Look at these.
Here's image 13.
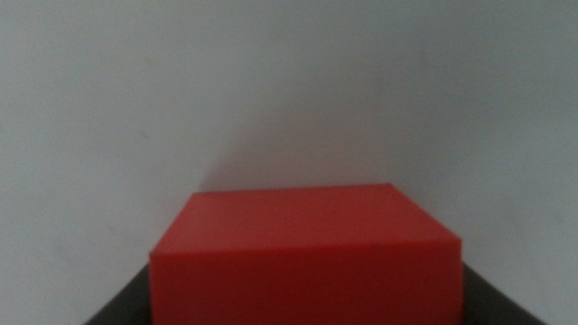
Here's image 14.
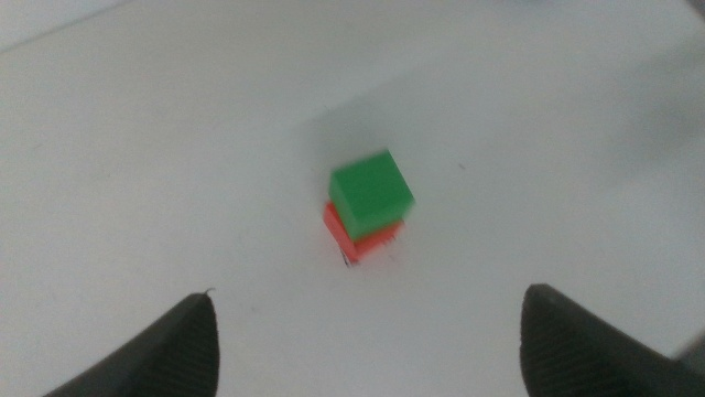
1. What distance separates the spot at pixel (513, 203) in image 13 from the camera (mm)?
The depth of the spot at pixel (513, 203) in image 13 is 141 millimetres.
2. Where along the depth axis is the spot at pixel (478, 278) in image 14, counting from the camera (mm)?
The image puts the spot at pixel (478, 278) in image 14 at a depth of 471 millimetres.
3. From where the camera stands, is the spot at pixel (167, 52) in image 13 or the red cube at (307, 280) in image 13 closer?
Weighing the spot at pixel (167, 52) in image 13 against the red cube at (307, 280) in image 13 for camera distance, the nearer is the red cube at (307, 280) in image 13.
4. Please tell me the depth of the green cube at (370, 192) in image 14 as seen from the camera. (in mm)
Along the camera's viewing axis, the green cube at (370, 192) in image 14 is 368 millimetres out.
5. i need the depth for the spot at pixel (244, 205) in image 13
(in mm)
The spot at pixel (244, 205) in image 13 lies at roughly 122 millimetres from the camera.
